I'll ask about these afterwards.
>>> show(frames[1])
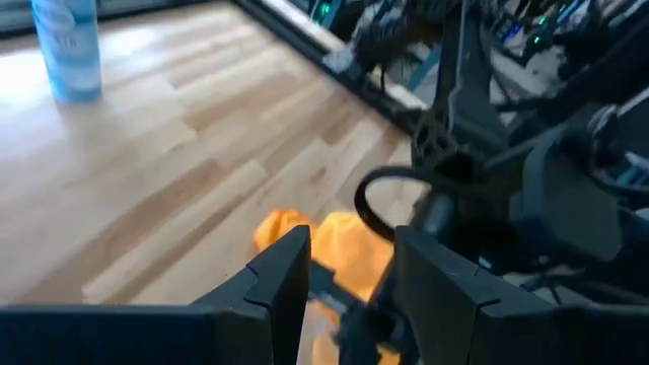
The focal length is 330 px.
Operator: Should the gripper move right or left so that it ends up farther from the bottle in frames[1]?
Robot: right
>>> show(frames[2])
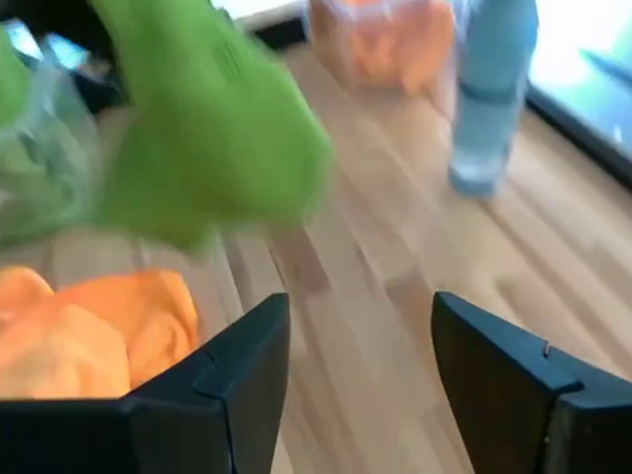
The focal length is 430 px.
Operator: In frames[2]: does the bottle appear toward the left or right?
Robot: right
